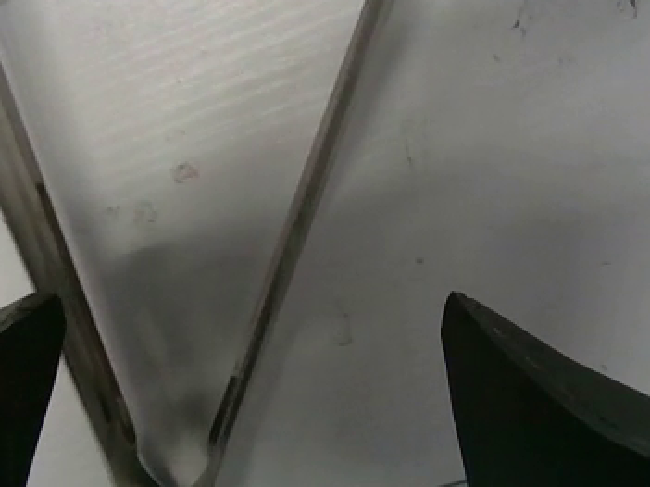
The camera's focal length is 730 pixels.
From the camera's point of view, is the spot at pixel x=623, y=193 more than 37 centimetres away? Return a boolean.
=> False
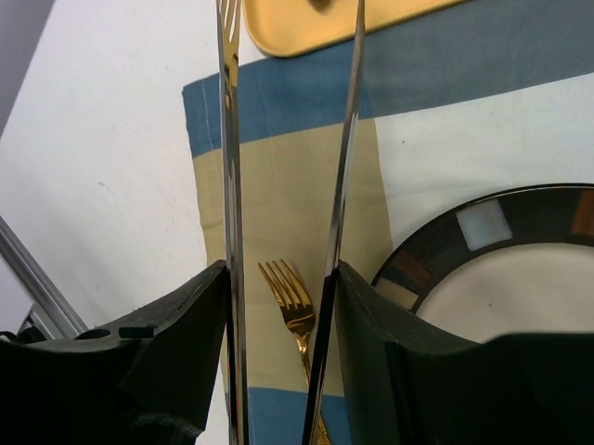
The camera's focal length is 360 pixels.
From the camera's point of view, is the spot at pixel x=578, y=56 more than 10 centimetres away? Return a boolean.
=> True
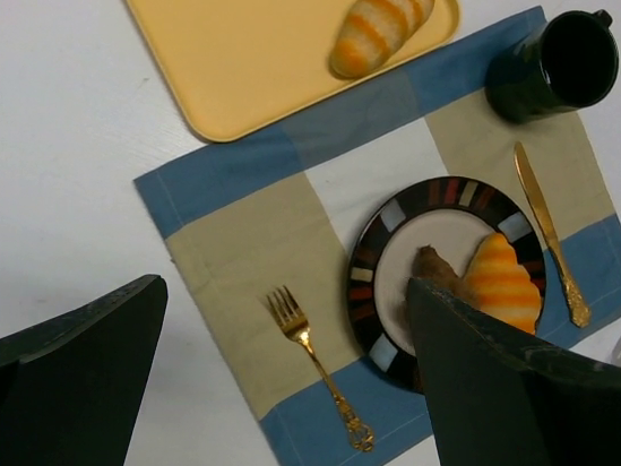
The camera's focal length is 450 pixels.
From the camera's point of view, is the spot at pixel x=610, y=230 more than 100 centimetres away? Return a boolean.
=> False
